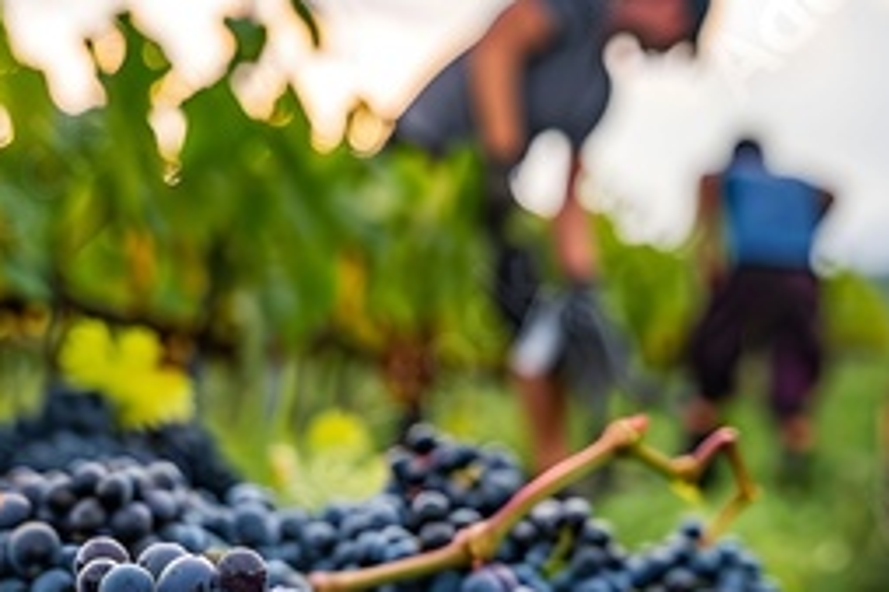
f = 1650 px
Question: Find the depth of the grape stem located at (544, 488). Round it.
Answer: 56 centimeters

